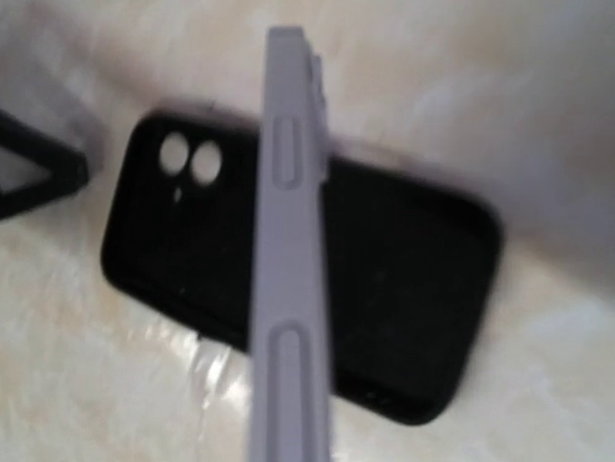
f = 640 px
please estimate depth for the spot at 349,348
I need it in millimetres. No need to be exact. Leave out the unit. 212
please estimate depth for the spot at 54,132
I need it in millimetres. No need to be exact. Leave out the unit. 291
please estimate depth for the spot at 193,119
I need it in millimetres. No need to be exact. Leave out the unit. 251
